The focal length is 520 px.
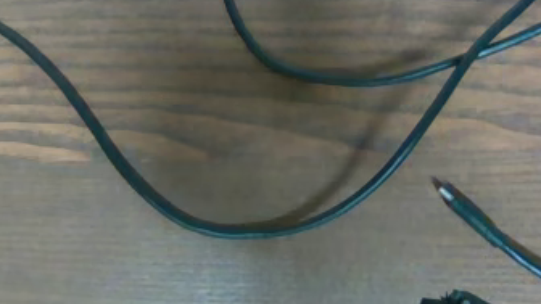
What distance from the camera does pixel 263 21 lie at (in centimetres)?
27.0

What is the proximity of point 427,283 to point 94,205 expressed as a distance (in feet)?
0.522

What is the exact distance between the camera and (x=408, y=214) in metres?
0.250

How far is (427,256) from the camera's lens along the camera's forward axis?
247 mm

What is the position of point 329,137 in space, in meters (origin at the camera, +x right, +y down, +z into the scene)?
(0.027, -0.007, 0.257)

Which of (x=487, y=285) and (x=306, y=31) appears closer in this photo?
(x=487, y=285)

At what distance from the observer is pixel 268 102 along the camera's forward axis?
10.28 inches

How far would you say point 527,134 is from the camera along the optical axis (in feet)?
0.843

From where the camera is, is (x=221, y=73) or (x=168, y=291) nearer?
(x=168, y=291)

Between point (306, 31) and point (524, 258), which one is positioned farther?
point (306, 31)

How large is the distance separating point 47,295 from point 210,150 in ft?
0.348

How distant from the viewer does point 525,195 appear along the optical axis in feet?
0.825

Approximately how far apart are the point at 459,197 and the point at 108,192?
0.165m

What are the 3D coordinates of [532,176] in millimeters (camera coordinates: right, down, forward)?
(116, 11, 253)

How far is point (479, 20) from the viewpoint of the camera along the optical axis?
0.881 feet

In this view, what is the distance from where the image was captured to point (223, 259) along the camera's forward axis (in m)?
0.246

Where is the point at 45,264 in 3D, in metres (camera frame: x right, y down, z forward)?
(-0.110, 0.056, 0.245)

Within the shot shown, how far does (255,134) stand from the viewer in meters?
0.258

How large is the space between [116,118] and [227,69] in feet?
0.203

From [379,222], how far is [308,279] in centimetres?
4.1

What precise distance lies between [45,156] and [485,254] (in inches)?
8.40
